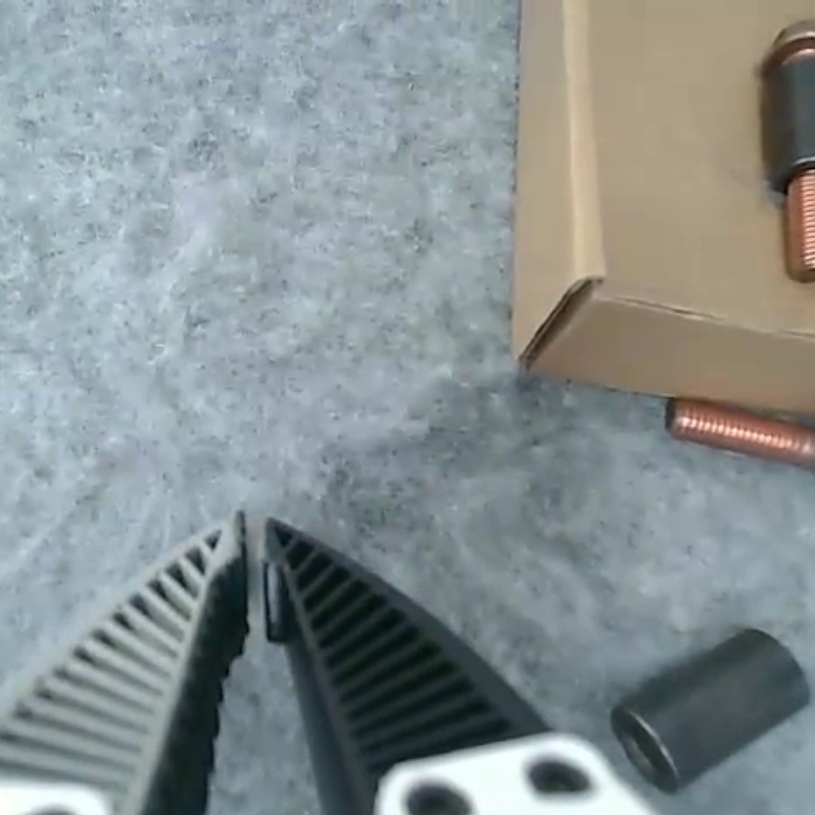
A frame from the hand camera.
Please, the length of the loose sleeve at (707,707)? Report lengths in cm.

3.6

In this picture, how far from the camera is the loose bolt at (768,438)? Report lengths in cm.

17.2

